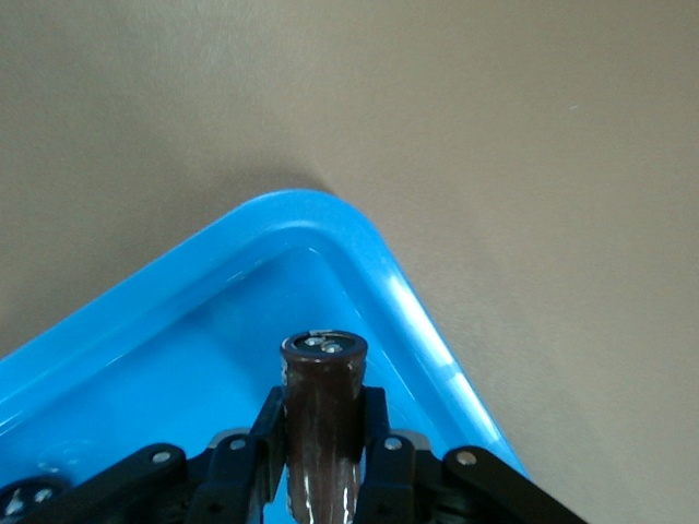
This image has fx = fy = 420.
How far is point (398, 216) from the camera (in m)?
0.19
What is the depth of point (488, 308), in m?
0.20
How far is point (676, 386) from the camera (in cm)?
21.5
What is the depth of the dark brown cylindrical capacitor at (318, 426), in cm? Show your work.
True span ~ 2.5 cm
Endpoints: (285, 426), (363, 426)
Apparent span = 363 - 285 = 78 px
Distance from the camera = focal length * true span / apparent span = 420 * 2.5 / 78 = 13.5 cm
